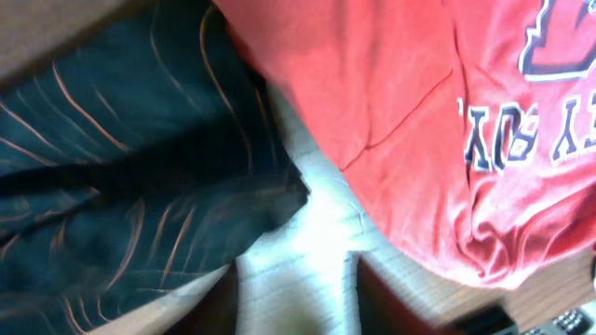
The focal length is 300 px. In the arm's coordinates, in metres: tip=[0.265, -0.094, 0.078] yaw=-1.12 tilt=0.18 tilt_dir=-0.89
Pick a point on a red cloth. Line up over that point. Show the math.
Red cloth: at (373, 63)
Where the gripper would land: (270, 171)
Gap right in the image ≈ 0.053 m
Gap up in the image ≈ 0.059 m
Image right, in the arm's axes = (cos(yaw), sin(yaw)) = (cos(-1.12), sin(-1.12)) = (0.436, -0.900)
Image up, in the arm's axes = (-sin(yaw), cos(yaw)) = (0.900, 0.436)
Move = gap right × image right + gap up × image up = 0.053 × (0.436, -0.900) + 0.059 × (0.900, 0.436) = (0.076, -0.022) m
Goal = tip + move = (0.265, -0.094) + (0.076, -0.022) = (0.341, -0.116) m
Distance to move = √(0.076² + (-0.022)²) = 0.079 m
Lined up before moving (within 0.02 m)? 0.079 ≥ 0.02, so no
